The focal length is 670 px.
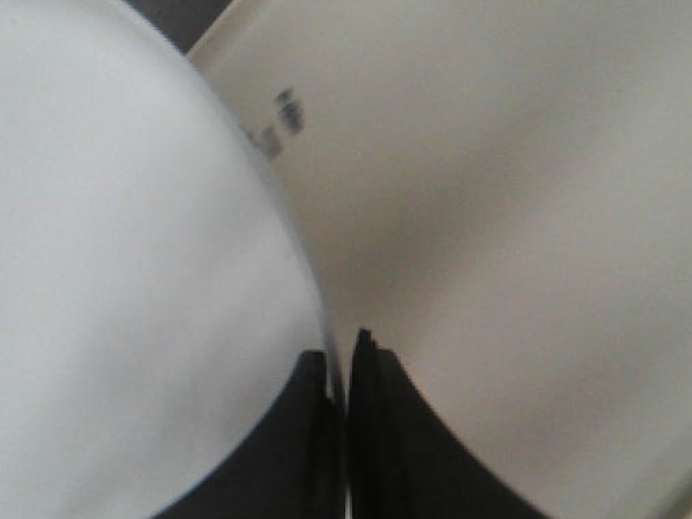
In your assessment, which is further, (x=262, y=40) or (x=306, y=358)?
(x=262, y=40)

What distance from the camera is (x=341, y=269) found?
0.878 feet

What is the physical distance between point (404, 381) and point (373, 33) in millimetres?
210

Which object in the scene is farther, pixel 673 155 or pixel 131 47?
pixel 673 155

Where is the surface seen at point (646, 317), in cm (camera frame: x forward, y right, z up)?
(24.1, 10.7, -2.1)

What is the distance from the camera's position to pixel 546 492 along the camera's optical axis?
23.9cm

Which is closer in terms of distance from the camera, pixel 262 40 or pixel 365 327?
pixel 365 327

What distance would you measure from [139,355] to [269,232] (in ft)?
0.14

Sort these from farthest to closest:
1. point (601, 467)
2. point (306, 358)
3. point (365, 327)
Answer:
point (365, 327) → point (601, 467) → point (306, 358)

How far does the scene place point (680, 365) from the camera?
0.24 meters

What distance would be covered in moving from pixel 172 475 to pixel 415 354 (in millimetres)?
123

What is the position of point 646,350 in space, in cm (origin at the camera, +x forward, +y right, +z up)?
(23.9, 10.7, -3.2)

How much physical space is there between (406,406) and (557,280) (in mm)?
169

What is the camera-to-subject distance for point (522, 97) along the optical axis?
10.32 inches

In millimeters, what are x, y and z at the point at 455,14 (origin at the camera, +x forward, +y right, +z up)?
(274, 45, 101)

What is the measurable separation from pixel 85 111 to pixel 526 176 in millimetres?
167

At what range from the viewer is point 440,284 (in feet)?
0.84

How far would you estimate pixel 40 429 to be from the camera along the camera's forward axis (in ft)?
0.52

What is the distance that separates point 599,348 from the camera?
0.24 metres

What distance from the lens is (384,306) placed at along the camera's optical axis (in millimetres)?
262

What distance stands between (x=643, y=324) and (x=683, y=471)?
5.1 cm

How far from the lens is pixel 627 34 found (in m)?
0.26

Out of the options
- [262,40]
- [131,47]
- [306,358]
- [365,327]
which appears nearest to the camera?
[306,358]
